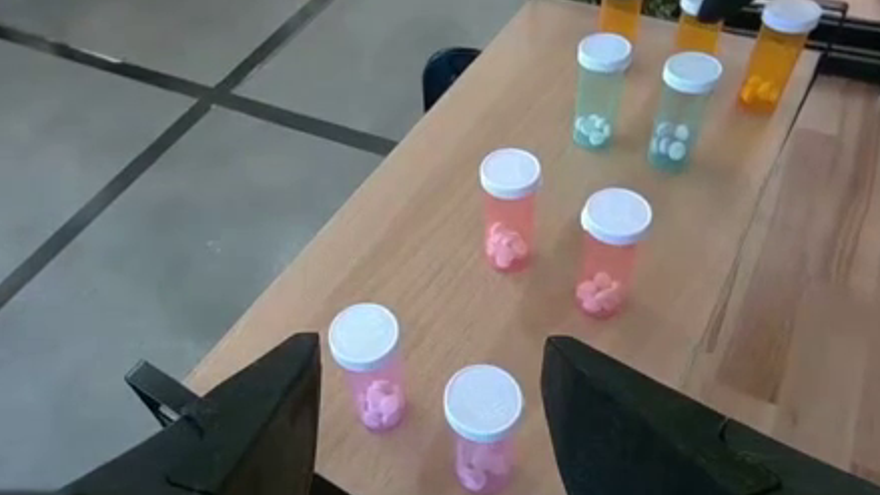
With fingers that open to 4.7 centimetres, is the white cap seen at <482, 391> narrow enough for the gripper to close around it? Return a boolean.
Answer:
true
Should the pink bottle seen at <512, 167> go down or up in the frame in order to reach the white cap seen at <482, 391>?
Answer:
down
